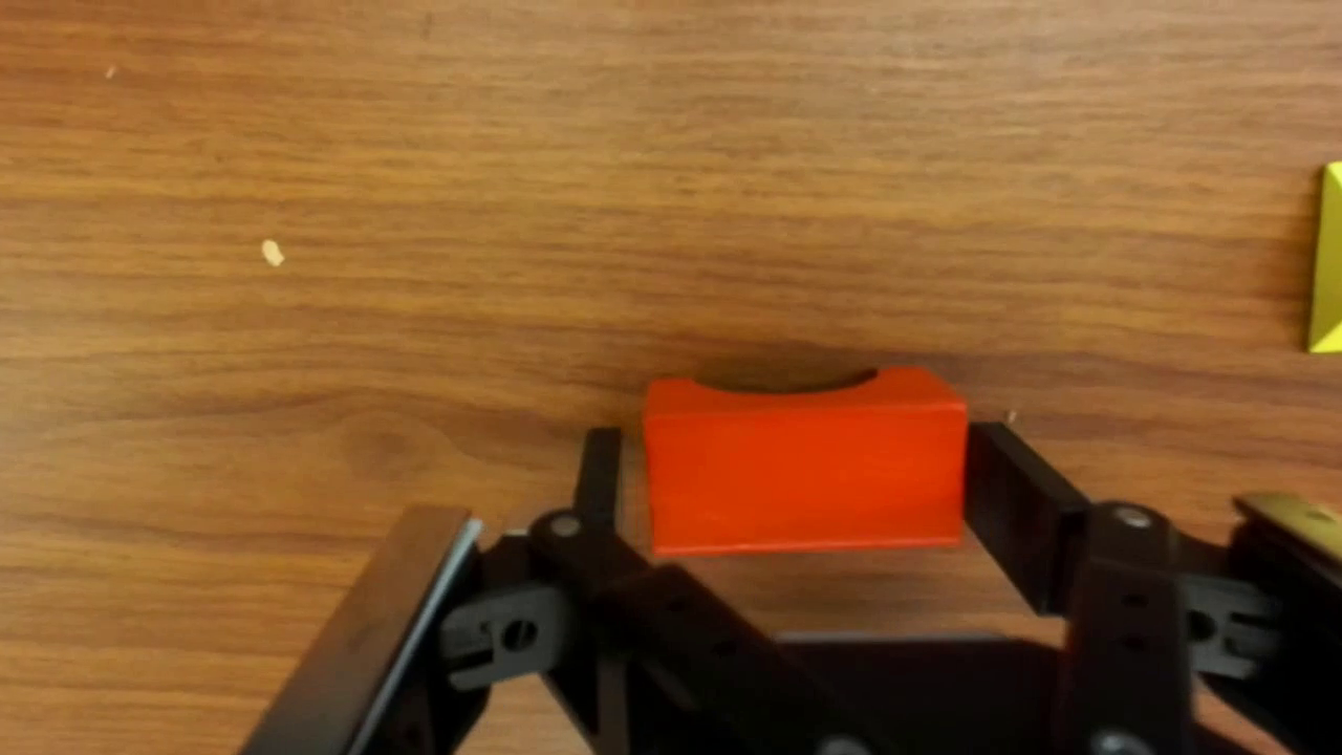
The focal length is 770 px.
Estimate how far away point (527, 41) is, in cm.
16.0
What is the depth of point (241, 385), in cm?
17.8
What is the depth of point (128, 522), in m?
0.187
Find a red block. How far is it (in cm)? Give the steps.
Location: (806, 476)
Edge pixels: (646, 467), (965, 455)
Size in the image = sqrt((965 - 646)^2 + (467 - 455)^2) = 319 px
Real size ≈ 6.2 cm
Distance = focal length * real size / size in the image = 770 * 6.2 / 319 = 15.0 cm
